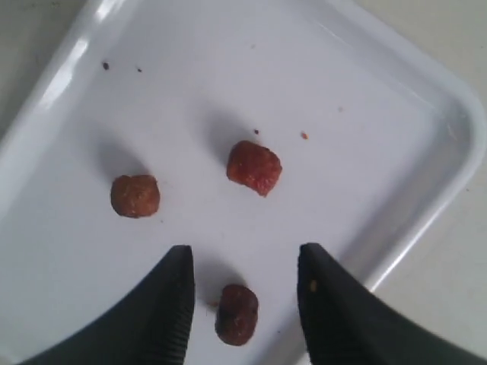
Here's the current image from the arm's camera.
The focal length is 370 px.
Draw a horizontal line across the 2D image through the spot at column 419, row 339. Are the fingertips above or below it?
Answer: The fingertips appear above the spot at column 419, row 339 in the 2D image.
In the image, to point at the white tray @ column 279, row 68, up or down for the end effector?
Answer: It's up.
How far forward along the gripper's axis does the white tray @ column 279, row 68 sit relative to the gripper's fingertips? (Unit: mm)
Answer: 92mm forward.
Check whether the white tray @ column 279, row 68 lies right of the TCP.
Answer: yes
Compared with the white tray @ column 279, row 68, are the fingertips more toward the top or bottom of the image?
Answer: The fingertips are closer to the bottom edge than the white tray @ column 279, row 68.
